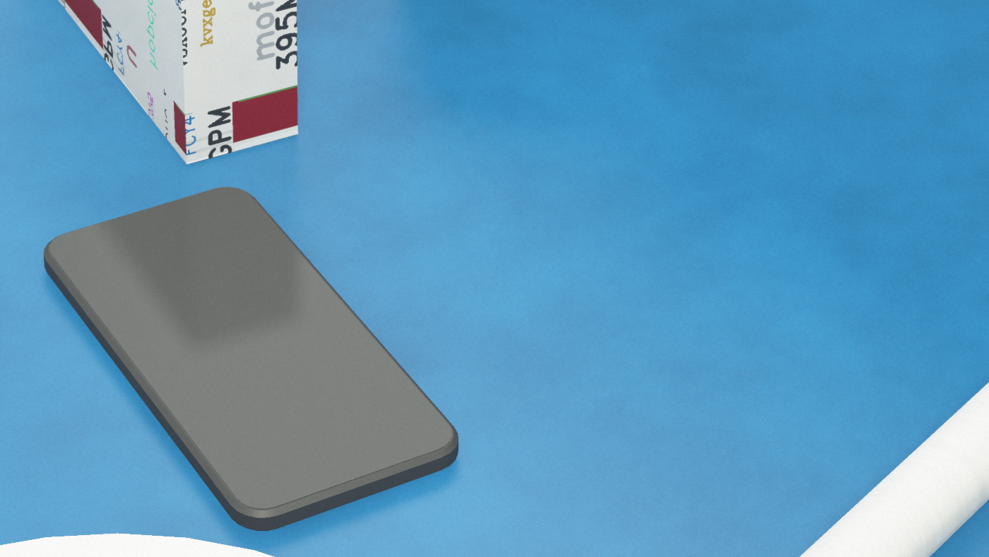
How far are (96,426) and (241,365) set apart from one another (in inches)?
1.89

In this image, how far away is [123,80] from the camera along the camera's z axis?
1032 mm

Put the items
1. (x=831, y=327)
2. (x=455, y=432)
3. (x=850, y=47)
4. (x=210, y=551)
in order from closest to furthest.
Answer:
(x=210, y=551) → (x=455, y=432) → (x=831, y=327) → (x=850, y=47)

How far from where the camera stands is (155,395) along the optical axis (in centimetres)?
88.5

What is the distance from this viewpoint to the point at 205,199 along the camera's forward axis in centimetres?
96.6

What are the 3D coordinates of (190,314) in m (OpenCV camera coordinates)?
(-0.095, 0.011, 0.917)

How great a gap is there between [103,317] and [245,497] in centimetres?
9.7

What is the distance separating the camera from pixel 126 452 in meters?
0.88

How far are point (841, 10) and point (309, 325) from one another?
0.28 metres

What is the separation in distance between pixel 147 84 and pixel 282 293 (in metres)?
0.12

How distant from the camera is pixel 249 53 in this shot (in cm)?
98.1

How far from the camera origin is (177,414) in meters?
0.88

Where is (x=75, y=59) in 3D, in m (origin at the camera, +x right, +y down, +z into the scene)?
(-0.149, -0.078, 1.045)

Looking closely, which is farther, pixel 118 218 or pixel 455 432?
pixel 118 218

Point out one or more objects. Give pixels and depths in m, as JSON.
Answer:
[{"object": "phone", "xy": [249, 358], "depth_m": 0.900}]

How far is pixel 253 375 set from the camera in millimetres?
894

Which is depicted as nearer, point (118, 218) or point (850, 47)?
point (118, 218)

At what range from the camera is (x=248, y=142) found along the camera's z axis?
39.46 inches
